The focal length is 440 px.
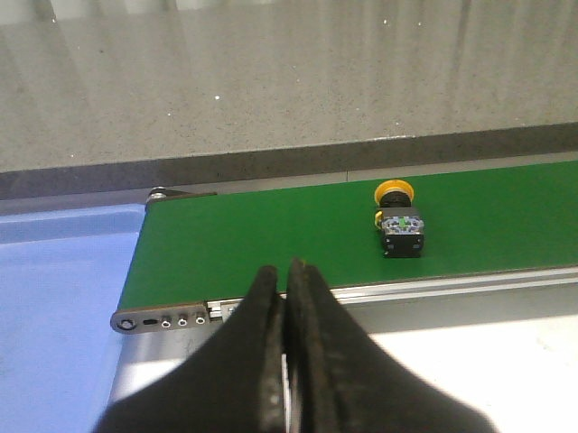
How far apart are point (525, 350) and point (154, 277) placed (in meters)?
0.332

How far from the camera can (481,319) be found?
16.52 inches

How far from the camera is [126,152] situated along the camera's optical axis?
0.522 m

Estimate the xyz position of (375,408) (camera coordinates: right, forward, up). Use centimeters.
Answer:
(1.2, 6.0, -2.9)

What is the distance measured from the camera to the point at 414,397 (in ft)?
0.208

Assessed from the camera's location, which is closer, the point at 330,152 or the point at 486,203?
the point at 486,203

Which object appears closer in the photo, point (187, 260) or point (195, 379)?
point (195, 379)

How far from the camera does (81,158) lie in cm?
51.9

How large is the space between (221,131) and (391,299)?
0.295m

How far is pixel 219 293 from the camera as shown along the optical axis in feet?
1.232

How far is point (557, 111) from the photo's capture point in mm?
536

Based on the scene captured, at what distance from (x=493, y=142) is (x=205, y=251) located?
14.01 inches

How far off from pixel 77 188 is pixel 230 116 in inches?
8.09

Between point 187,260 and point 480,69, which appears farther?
point 480,69

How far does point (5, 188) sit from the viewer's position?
518mm

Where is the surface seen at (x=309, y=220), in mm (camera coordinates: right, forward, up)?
(20, 442, -24)

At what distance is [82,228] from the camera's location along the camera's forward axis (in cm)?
54.3

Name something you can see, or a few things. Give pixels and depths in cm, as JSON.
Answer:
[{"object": "blue tray", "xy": [55, 308], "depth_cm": 45.9}, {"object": "belt", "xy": [270, 239], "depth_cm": 42.4}]
